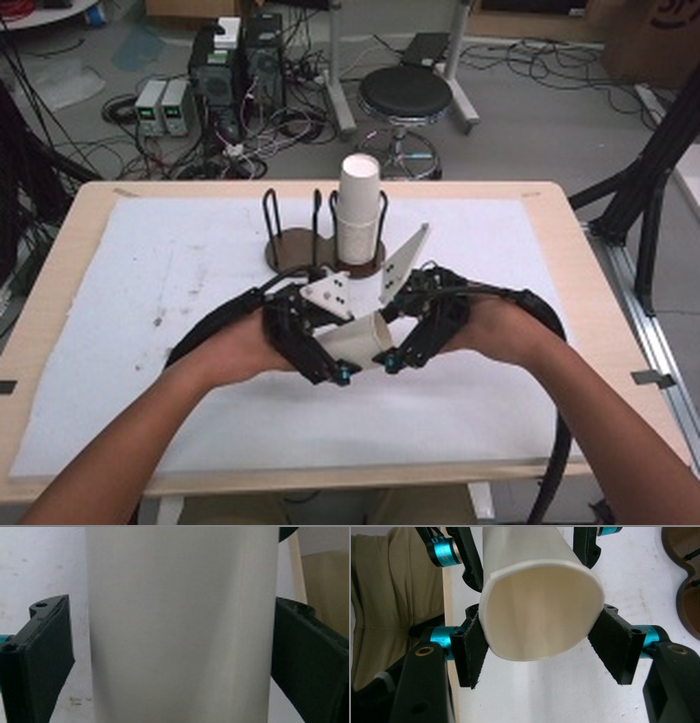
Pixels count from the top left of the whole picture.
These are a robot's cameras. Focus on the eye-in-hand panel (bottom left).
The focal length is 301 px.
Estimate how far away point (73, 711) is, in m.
0.211
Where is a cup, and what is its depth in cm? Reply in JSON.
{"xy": [180, 585], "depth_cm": 6.2}
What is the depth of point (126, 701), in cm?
7.1
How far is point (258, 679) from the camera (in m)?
0.071
